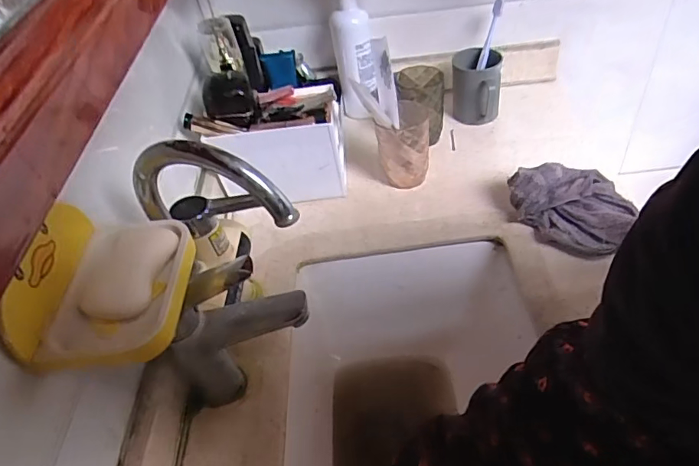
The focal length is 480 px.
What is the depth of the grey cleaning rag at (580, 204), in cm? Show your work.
Edge pixels: (507, 180), (628, 230)
Real size ≈ 17.0 cm
Size in pixels = √((628 - 507)² + (230 - 180)²) = 131 px
Distance = focal length · real size / size in pixels = 480 · 17.0 / 131 = 62.3 cm
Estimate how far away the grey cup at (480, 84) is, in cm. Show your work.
Edge pixels: (478, 47), (472, 125)
Real size ≈ 13.2 cm
Size in pixels = √((478 - 472)² + (125 - 47)²) = 78 px
Distance = focal length · real size / size in pixels = 480 · 13.2 / 78 = 81.2 cm
